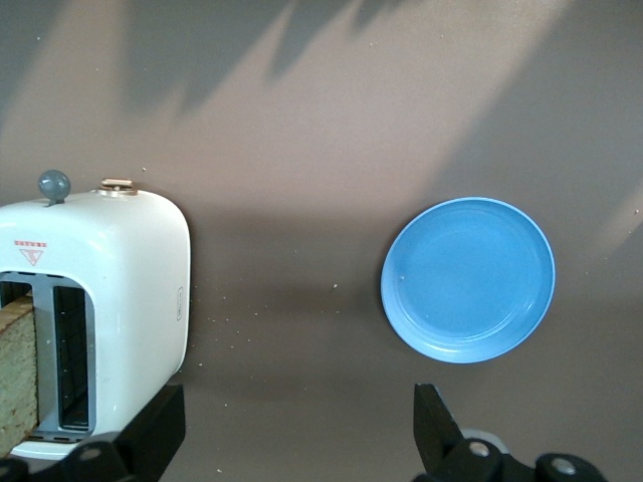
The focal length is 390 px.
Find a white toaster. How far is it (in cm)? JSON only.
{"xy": [121, 291], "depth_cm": 30.8}
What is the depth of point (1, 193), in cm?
44.9
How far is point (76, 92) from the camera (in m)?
0.426
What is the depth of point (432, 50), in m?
0.417
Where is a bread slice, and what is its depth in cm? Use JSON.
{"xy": [15, 373], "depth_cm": 29.4}
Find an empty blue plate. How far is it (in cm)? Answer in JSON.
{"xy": [468, 279], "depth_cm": 46.4}
